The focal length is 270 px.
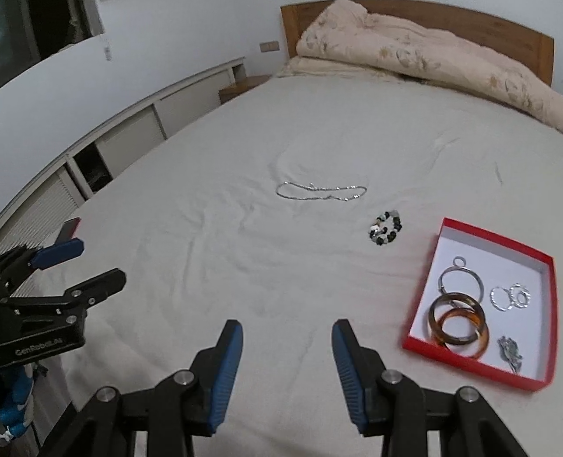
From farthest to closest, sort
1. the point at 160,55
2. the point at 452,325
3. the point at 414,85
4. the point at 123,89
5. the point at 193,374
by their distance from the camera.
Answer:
1. the point at 160,55
2. the point at 123,89
3. the point at 414,85
4. the point at 452,325
5. the point at 193,374

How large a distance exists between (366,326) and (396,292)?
0.06 meters

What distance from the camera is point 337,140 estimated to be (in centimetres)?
65.7

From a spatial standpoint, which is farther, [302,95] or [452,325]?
[302,95]

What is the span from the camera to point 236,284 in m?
0.37

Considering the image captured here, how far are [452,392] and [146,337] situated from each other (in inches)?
15.65

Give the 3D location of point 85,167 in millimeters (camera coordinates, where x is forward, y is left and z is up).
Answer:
(1202, 1105, 375)

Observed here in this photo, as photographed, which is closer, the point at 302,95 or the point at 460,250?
the point at 460,250

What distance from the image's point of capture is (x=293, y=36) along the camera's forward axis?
1.58m

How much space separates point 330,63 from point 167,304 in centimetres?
146.0

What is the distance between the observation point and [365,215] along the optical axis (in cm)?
43.2

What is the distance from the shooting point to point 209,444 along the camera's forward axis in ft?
0.69

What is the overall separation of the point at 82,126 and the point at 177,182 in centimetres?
95.2

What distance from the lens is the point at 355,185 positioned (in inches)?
19.63

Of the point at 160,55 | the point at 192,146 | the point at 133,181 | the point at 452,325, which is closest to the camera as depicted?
the point at 452,325

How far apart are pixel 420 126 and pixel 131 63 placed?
4.865ft

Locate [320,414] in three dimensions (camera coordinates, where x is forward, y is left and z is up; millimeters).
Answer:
(224, -39, -188)

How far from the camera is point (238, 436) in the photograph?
0.709ft

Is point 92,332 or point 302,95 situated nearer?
point 92,332

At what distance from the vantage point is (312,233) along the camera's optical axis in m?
0.42

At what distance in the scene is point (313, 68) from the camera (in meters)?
1.33

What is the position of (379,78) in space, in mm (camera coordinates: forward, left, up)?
(1170, -492, 788)

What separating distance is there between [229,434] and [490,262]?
1.375 ft
